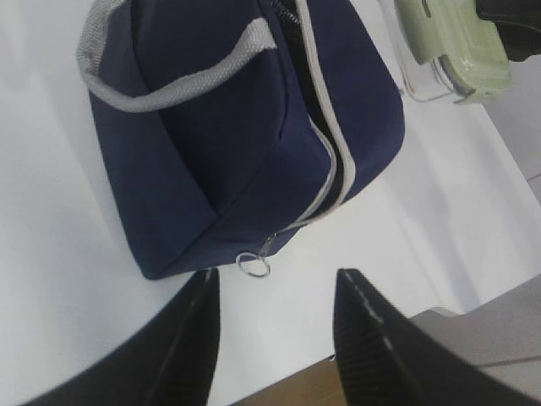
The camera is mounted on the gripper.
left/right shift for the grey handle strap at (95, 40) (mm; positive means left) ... 146
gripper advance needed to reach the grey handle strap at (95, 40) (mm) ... 258
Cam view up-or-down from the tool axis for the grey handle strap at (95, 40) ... up
